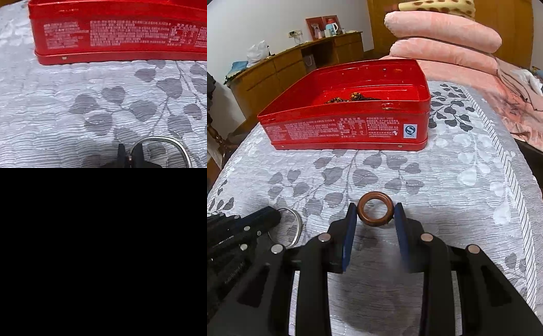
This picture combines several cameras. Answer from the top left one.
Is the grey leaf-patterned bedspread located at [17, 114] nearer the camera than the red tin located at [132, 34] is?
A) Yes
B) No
A

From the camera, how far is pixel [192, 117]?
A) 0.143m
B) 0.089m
A

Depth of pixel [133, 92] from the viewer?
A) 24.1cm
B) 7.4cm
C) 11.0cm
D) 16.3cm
D

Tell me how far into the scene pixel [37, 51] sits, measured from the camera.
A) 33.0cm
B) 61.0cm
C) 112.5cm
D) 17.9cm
D

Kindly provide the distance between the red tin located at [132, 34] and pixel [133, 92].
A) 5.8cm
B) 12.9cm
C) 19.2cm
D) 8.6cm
A

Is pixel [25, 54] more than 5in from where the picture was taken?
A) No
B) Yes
B

